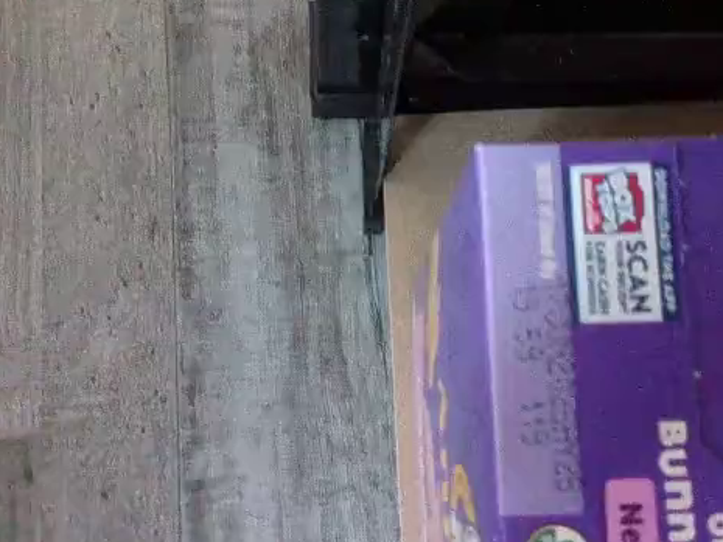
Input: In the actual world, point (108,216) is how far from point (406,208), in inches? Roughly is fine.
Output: It's about 6in.
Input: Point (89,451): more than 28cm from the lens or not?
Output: yes
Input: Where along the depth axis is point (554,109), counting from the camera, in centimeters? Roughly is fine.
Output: Approximately 36cm.
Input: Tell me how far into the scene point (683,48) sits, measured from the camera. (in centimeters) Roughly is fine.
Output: Roughly 30cm from the viewpoint.
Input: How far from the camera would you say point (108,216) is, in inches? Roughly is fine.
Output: I'd estimate 16in.
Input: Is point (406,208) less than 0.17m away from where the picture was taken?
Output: no
